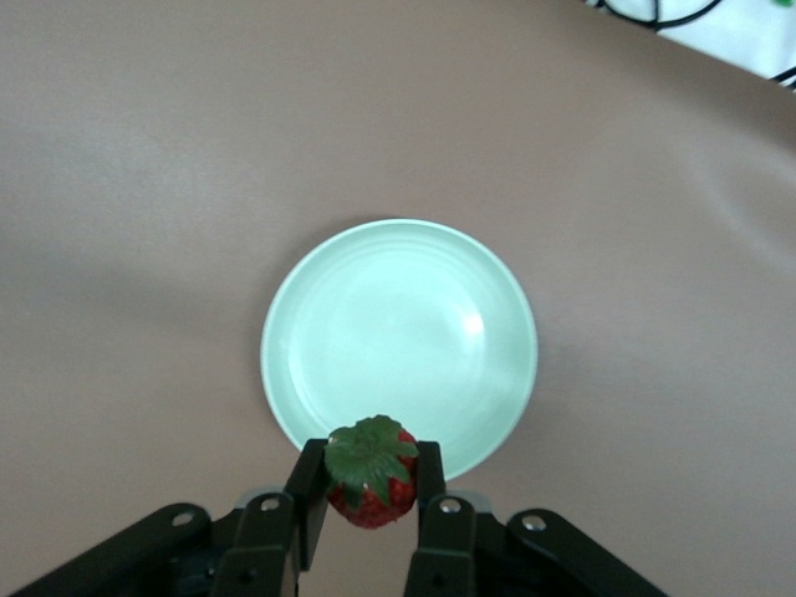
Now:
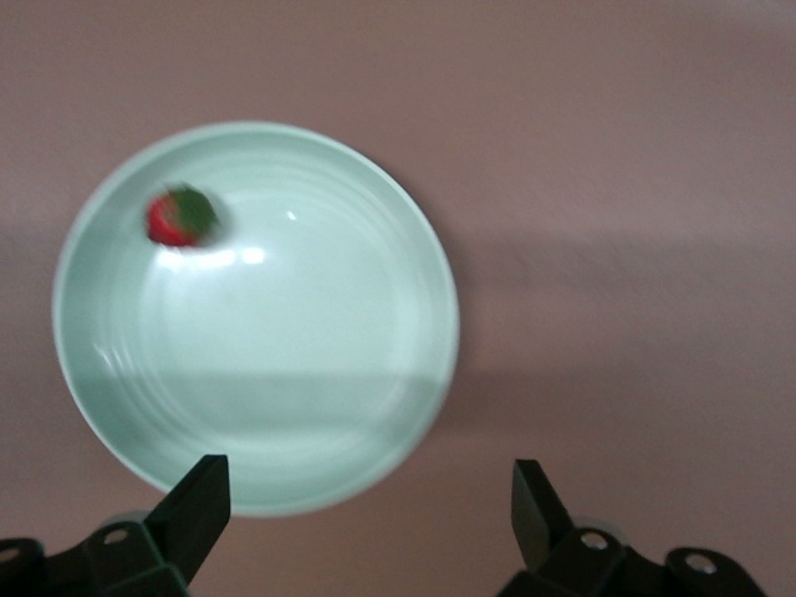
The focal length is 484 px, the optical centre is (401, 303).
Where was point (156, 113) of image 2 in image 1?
[372, 189]
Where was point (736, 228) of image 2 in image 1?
[719, 382]
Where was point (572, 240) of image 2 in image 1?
[613, 358]
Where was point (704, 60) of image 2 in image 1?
[730, 268]
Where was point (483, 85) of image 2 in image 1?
[588, 239]
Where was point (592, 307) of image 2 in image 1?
[612, 407]
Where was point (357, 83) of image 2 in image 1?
[509, 213]
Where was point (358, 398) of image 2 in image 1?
[441, 422]
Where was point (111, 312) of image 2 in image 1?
[298, 313]
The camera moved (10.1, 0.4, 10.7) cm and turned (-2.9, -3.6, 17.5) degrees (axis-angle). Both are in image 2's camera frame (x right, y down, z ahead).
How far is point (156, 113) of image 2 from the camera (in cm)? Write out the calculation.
Match in image 1: (372, 189)
Lens distortion: small
With the camera's turn undone = (372, 189) rotated by (2.9, 3.6, -17.5) degrees = (365, 173)
Parallax in x = 365 - 156 = 209 px
Pixels from centre = 365 - 401 = -36 px
Depth = (focal length * move right - pixels from centre * move ahead) / parallax = (484 * 10.1 - (-36) * 10.7) / 209 = (4888.4 - (-385.2)) / 209 = 5273.6 / 209 = 25.2 cm
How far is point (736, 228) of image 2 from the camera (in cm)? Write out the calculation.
Match in image 1: (719, 382)
Lens distortion: small
With the camera's turn undone = (719, 382) rotated by (2.9, 3.6, -17.5) degrees = (769, 252)
Parallax in x = 769 - 736 = 33 px
Pixels from centre = 769 - 401 = 368 px
Depth = (focal length * move right - pixels from centre * move ahead) / parallax = (484 * 10.1 - 368 * 10.7) / 33 = (4888.4 - 3937.6) / 33 = 950.8 / 33 = 28.8 cm
